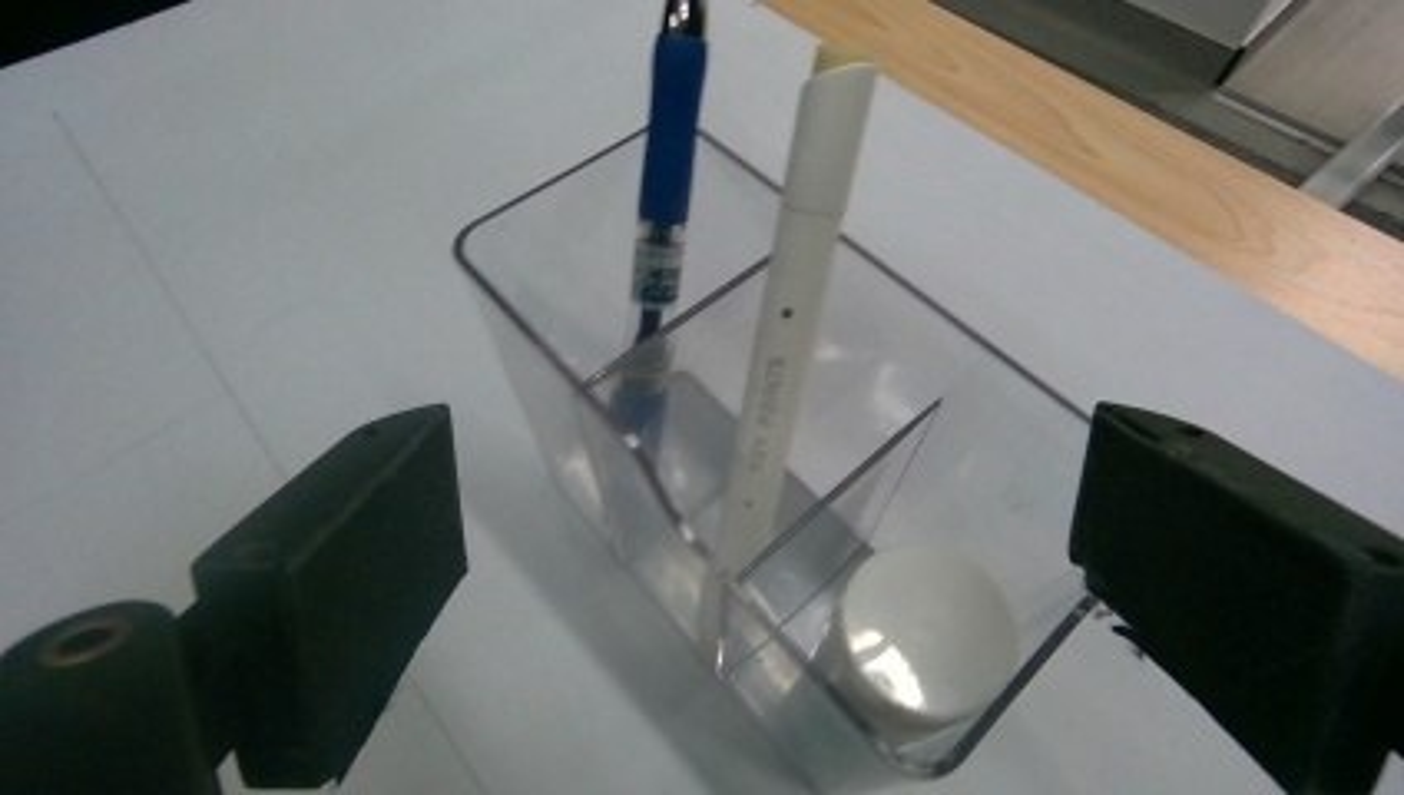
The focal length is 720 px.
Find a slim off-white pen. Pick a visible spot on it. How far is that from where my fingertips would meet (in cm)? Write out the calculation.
Where the fingertips would meet: pixel (757, 438), depth ≈ 11.2 cm
Slim off-white pen: pixel (832, 120), depth ≈ 12.5 cm
Ahead = object depth − fingertip depth = 12.5 − 11.2 = 1.3 cm
Right of the fingertips ≈ 1.4 cm
Down from the fingertips ≈ -5.5 cm
Total distance = √(ahead² + right² + down²) = √(1.3² + 1.4² + (-5.5)²) = 5.8 cm
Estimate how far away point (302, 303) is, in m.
0.265
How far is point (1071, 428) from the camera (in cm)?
12.3
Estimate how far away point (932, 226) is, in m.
0.285
